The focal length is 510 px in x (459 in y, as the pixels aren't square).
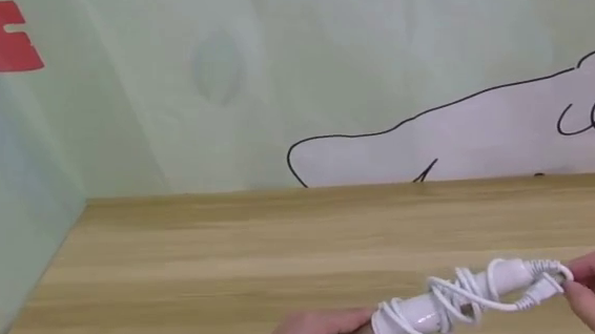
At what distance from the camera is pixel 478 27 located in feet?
1.802

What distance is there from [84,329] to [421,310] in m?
0.385

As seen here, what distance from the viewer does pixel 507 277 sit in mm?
396

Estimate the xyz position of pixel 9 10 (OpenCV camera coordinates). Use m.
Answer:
(-0.324, -0.196, 0.572)

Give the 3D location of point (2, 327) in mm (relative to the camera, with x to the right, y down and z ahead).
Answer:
(-325, 193, 617)

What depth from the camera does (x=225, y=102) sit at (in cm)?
64.9

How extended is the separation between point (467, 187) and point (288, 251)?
10.51 inches

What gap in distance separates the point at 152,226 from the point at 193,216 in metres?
0.055

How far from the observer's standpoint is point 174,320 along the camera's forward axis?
594 millimetres

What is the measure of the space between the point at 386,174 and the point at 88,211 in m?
0.427

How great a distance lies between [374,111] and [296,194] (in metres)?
0.188

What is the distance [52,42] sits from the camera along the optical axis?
604 mm

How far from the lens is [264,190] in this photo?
0.757 m

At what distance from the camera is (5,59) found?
0.600 m

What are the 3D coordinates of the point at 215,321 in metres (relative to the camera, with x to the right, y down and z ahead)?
(-0.086, 0.181, 0.586)

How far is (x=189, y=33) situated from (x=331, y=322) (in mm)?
377

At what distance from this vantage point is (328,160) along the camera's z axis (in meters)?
0.711

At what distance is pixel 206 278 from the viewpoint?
2.091ft
